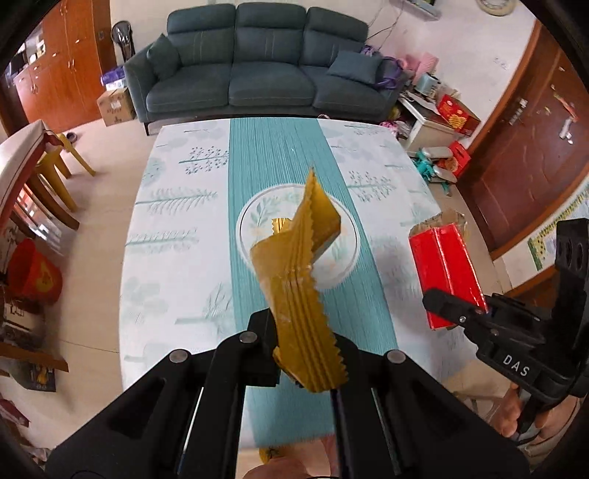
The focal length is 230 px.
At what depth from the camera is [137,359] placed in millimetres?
252

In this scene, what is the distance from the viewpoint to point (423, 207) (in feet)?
1.65

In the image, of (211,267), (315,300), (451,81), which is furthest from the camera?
(451,81)

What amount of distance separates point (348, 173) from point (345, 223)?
0.15 m

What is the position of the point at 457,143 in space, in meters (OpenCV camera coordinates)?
(1.733, -0.914, 1.733)

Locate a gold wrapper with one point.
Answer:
(295, 273)

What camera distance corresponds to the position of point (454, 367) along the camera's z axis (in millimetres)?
297

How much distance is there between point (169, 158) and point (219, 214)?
0.23 meters

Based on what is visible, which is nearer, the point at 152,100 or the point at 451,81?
the point at 152,100

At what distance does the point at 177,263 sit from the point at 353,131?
2.005 ft

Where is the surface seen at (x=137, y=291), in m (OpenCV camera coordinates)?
(-0.257, 0.101, 0.310)

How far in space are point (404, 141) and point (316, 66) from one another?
117.4 centimetres

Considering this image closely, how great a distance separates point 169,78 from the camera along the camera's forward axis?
1.43 meters

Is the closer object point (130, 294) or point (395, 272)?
point (130, 294)

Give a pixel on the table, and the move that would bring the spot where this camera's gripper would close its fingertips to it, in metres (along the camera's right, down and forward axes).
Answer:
[173, 258], offset (-0.201, 0.011, 0.223)

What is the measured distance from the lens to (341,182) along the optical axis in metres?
0.50

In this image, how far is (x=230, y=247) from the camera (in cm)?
38.1

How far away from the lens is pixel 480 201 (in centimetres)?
179.5

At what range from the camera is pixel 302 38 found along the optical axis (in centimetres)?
160.3
